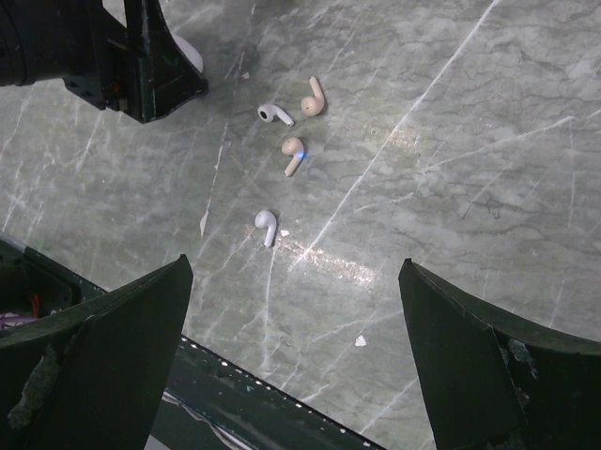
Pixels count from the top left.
Between the point at (160, 187) and the point at (331, 31), the object deeper in the scene is the point at (160, 187).
Going straight from the point at (340, 203) to the tabletop at (451, 141) covers 9.2 cm.
In this image, the depth of the point at (340, 203) is roughly 29.1 cm.
The camera sees the tabletop at (451, 141) at a depth of 25.5 cm.
